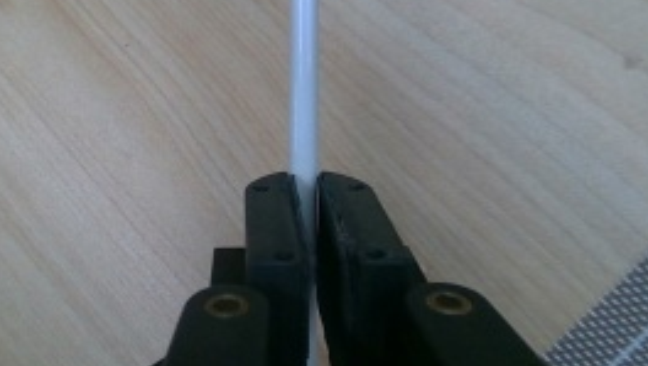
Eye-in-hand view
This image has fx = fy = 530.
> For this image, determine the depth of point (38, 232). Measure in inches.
5.4
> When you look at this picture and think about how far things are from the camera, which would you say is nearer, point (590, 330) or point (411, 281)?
point (411, 281)
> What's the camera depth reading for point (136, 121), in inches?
5.6
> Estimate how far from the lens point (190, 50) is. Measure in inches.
5.6
